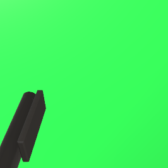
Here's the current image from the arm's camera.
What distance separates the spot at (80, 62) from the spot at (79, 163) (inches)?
roughly 6.4 in
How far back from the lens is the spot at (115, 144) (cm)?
roughly 33.4 cm
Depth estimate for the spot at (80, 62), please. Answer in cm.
roughly 26.1 cm
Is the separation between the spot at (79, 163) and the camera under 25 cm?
no
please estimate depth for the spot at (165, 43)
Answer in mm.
roughly 235 mm
